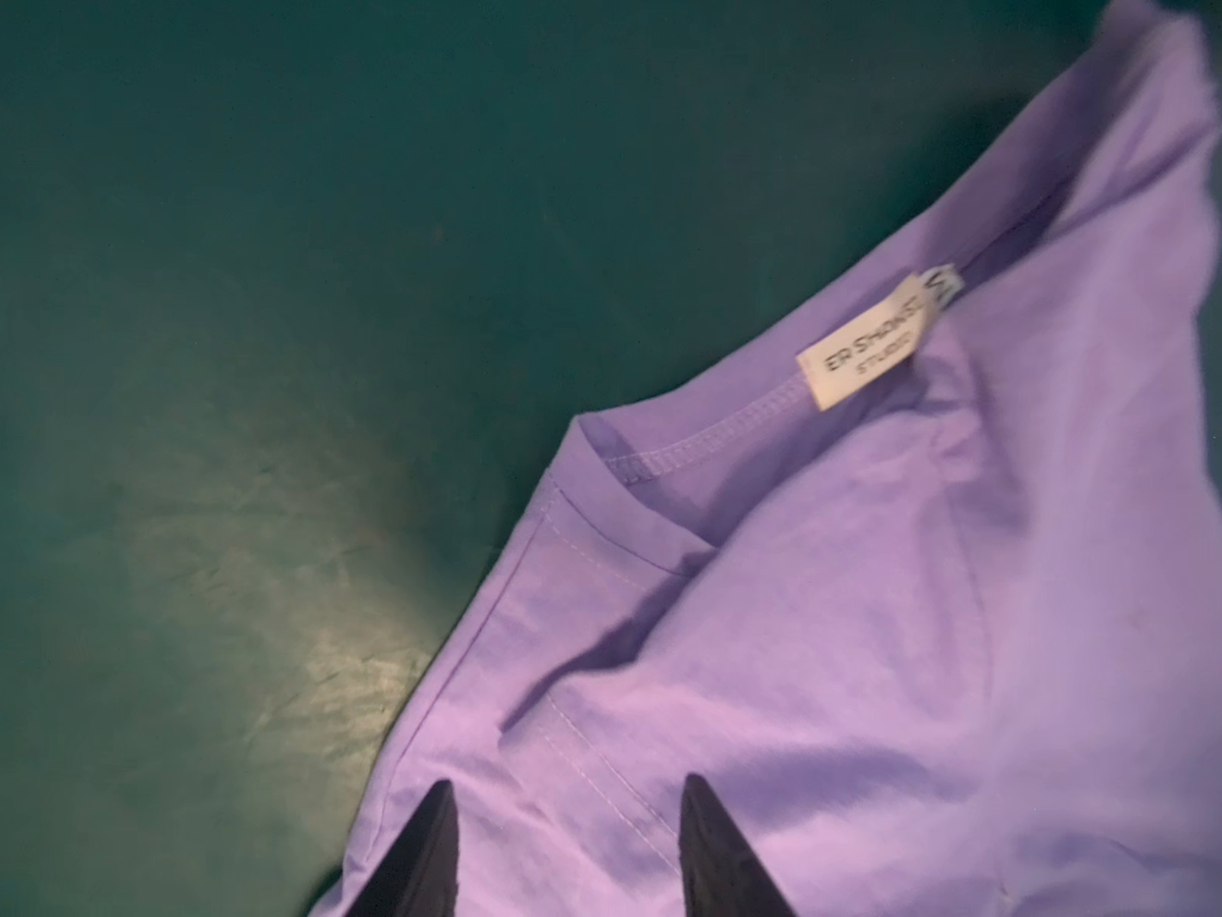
how long the white label at 869,349 in real life
[a] 0.328m
[b] 0.050m
[c] 0.093m
[d] 0.175m
Answer:
[b] 0.050m
Is the breadth of the white label at 869,349 smaller than 0.03m?
[a] Yes
[b] No
Answer:
[a] Yes
How far away from the viewer does the white label at 869,349 sit?
[a] 0.250m
[b] 0.445m
[c] 0.140m
[d] 0.079m
Answer:
[c] 0.140m
